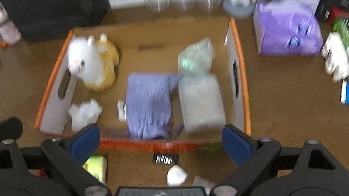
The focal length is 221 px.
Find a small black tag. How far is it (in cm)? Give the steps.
Location: (165, 157)
Endpoints: (152, 158), (179, 160)
Apparent span = √((179 - 152)² + (160 - 158)²) = 27 px
Physical span ≈ 4.0 cm
Depth = focal length × physical span / apparent span = 221 × 4.0 / 27 = 32.7 cm
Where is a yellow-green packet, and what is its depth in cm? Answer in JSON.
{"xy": [96, 167], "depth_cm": 30.9}
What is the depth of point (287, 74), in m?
0.365
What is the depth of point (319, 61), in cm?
36.6
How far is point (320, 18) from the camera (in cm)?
41.8
